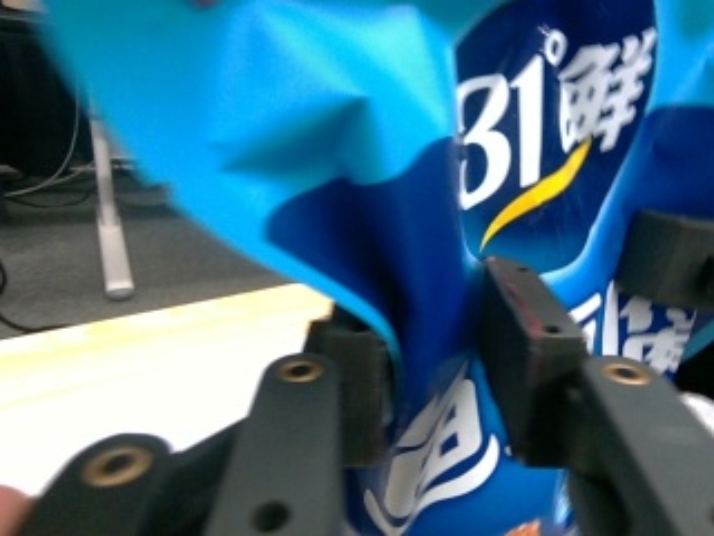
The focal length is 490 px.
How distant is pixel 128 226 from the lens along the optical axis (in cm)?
166.5

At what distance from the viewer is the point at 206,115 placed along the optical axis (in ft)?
0.263

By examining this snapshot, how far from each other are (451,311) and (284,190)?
0.038 meters

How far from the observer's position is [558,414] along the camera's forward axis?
0.074 metres

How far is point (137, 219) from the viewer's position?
67.25 inches

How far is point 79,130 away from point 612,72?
189.1 cm

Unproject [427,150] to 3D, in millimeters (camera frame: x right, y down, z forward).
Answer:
(13, -21, 87)

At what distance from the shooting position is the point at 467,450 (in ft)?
0.420

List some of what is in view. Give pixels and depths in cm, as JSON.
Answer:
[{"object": "bag", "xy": [360, 168], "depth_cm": 8.6}]

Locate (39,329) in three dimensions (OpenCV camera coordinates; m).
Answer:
(-0.783, 0.152, 1.240)

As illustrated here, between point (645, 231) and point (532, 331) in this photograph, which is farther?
point (645, 231)

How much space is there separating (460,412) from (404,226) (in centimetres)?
5.4

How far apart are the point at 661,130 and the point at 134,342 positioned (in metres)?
0.445

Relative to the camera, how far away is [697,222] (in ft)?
0.379

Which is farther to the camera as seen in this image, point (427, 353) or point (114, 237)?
point (114, 237)

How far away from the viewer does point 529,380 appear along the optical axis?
0.240ft

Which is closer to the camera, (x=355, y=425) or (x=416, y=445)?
(x=355, y=425)

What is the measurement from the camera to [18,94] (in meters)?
1.599
